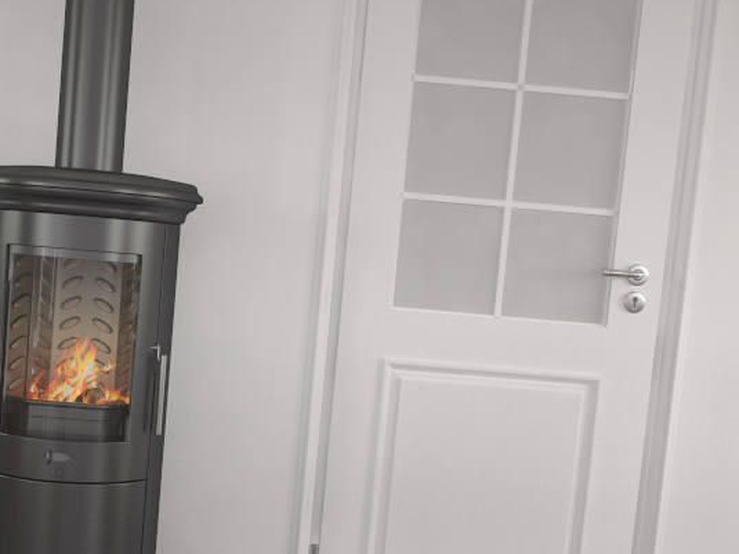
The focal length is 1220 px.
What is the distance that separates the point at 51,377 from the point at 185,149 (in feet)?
2.83

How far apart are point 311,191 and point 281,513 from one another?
2.93ft

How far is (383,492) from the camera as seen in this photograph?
11.2 feet

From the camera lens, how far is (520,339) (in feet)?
11.3

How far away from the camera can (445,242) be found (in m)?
3.42

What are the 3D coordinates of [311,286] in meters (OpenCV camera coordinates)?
(-0.16, 0.03, 3.36)

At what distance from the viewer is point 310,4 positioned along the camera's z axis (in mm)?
3338

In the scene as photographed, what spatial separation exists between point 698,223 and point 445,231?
2.26 feet

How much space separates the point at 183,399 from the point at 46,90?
0.91 m

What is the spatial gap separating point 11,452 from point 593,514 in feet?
5.42

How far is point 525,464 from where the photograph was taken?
3443 millimetres

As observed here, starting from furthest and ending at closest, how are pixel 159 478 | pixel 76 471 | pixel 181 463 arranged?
pixel 181 463 > pixel 159 478 > pixel 76 471

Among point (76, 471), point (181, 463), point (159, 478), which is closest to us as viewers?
point (76, 471)

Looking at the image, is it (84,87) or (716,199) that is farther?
(716,199)

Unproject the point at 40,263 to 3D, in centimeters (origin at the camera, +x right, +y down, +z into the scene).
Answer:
(-73, -3, 269)

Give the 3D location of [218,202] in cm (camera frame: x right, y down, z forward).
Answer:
(-41, -20, 332)

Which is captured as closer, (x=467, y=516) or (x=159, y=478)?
(x=159, y=478)

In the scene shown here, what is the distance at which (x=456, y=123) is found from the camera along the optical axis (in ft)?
11.2

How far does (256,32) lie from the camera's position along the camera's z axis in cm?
332

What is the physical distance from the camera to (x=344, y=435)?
3.38m

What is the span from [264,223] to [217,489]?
2.45 feet

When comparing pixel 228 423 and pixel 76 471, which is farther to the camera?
pixel 228 423

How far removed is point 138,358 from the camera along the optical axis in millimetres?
2780
